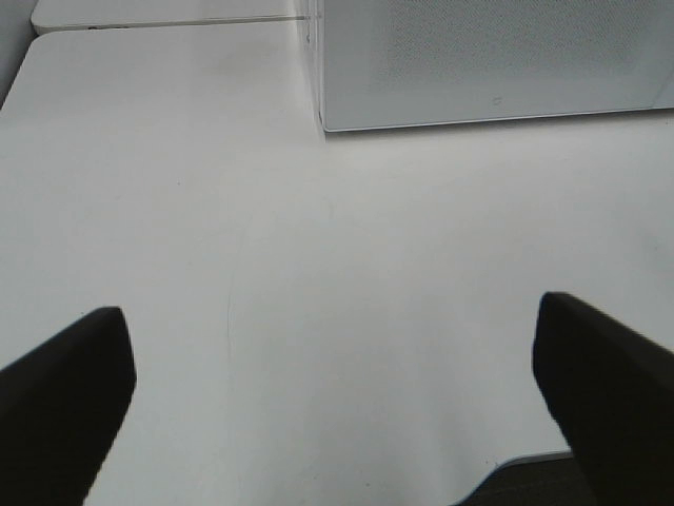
Query: Gripper needs to go left or right to reach the microwave near x=394, y=62? Answer in JSON.
Result: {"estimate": "right"}
Query: how about the microwave near x=394, y=62, up or down from the gripper axis in the gripper cam? Answer in JSON.
Result: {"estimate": "up"}
Query: Along the approach axis, how far is the microwave near x=394, y=62 ahead of the jaws? I need it in millimetres. Answer in JSON.
Result: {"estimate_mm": 385}
